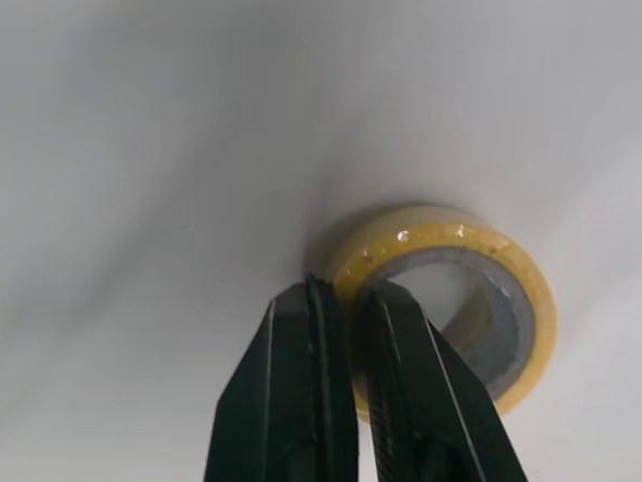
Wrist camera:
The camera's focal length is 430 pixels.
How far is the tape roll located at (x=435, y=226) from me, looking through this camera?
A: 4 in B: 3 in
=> B: 3 in
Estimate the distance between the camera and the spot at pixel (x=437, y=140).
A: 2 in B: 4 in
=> B: 4 in
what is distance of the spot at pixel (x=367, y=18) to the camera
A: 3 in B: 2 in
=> A: 3 in
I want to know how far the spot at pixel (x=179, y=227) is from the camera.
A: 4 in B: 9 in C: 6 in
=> A: 4 in
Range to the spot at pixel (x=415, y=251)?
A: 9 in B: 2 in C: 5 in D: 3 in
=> D: 3 in
